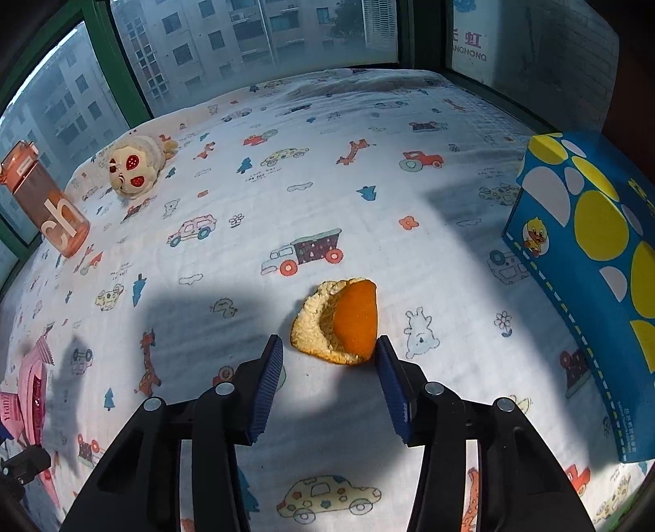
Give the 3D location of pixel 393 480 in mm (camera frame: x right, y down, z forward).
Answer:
(32, 96, 89)

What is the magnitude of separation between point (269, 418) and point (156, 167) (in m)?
0.33

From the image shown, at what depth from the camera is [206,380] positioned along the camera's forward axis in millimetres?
129

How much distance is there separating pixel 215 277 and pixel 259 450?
0.12 metres

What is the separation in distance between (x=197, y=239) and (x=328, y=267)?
11.8 centimetres

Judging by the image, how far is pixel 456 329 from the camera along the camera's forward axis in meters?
0.12

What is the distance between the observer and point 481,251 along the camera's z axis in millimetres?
147

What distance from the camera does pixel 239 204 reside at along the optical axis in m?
0.21

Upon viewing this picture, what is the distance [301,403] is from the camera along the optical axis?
117 millimetres

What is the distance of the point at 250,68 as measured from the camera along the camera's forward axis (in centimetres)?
35.3

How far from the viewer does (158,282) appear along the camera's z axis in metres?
0.17

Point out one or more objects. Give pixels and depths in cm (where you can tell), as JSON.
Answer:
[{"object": "blue dotted box", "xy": [594, 262]}, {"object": "orange peel", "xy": [338, 321], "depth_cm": 11.7}]

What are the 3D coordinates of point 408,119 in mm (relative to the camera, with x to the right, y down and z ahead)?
(102, -200, 259)

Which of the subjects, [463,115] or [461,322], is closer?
[461,322]

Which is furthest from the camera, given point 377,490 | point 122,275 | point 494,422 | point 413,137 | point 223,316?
point 413,137

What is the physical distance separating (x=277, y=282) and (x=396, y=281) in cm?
7.3

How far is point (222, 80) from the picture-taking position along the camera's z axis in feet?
1.15

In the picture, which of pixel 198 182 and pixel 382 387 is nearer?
pixel 382 387
